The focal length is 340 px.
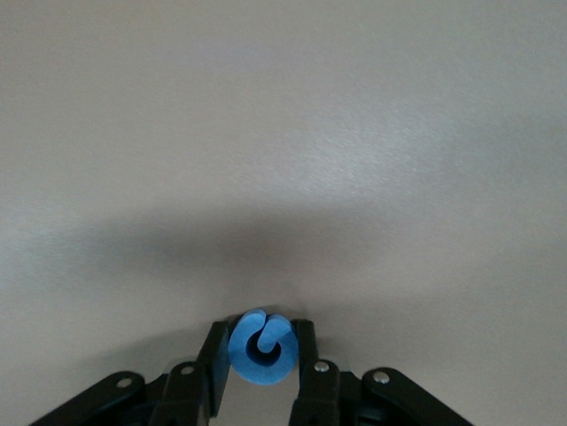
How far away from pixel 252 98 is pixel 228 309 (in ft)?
0.308

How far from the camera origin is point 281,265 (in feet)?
0.501

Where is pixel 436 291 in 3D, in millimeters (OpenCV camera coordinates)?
(67, 34, 152)

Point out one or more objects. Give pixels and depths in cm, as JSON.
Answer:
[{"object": "curled blue letter", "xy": [260, 352], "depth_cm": 15.2}]

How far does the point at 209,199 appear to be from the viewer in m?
0.151

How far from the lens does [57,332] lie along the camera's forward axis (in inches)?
6.13

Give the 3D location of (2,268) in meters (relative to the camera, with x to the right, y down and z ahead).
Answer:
(-0.129, 0.025, 0.154)

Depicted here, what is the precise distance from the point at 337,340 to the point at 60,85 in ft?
0.546

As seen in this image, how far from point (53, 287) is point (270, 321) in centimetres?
10.0

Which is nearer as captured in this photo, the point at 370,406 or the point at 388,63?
the point at 370,406

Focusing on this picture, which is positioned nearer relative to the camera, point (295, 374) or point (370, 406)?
point (370, 406)

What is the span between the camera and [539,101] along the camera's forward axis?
146 millimetres

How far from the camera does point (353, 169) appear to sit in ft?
0.491

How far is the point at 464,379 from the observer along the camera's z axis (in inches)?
6.09

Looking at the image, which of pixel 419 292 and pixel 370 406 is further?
pixel 419 292

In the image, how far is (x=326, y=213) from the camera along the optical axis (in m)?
0.151

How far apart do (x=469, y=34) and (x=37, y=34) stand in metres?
0.187

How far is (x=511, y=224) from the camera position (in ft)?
0.492
